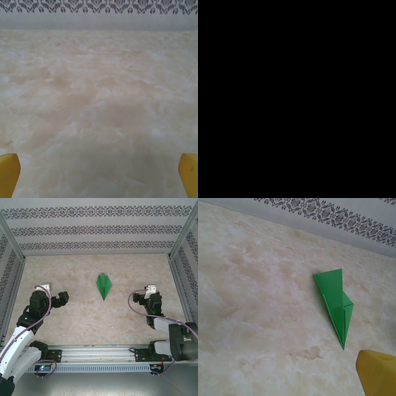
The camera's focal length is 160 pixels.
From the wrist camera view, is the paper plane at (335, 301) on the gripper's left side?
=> no
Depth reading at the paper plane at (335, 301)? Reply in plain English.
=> Its depth is about 394 mm.
